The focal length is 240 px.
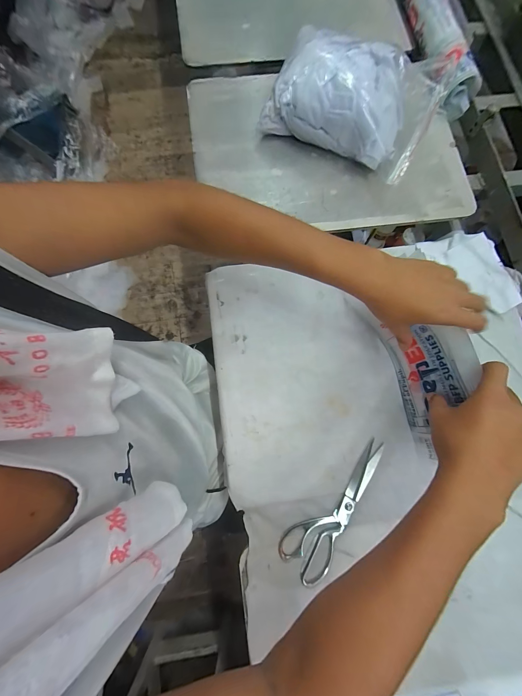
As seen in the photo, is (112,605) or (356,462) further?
(356,462)

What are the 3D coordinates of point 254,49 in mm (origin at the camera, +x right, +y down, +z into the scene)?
(-15, -728, 593)

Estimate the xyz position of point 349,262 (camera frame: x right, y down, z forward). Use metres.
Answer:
(0.097, -0.094, 0.267)

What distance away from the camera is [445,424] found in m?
0.269

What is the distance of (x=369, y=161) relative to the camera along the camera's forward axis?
47.4cm

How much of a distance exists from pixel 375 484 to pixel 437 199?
1.821ft

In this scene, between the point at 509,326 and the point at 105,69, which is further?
the point at 105,69

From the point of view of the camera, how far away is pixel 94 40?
150.8cm

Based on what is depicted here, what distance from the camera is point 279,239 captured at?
271 millimetres

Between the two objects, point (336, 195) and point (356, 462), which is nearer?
point (356, 462)

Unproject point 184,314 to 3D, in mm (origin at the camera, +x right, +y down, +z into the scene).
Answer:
(-391, -168, 1235)

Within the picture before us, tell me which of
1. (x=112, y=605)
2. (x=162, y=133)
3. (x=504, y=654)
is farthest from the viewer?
(x=162, y=133)

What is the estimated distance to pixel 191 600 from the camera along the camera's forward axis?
3.231 feet

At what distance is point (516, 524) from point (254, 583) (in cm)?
41.5

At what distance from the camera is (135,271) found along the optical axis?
130.9 cm

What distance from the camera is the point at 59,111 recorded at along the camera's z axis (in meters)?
1.234

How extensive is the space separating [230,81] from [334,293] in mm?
533

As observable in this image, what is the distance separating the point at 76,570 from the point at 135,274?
1.395 metres

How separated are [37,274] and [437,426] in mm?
420

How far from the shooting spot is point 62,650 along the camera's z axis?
0.133m

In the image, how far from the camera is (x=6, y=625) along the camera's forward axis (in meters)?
0.122

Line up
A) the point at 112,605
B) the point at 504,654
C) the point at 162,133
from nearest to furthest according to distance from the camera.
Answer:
the point at 112,605 < the point at 504,654 < the point at 162,133

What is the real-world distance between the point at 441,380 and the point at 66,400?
1.392ft
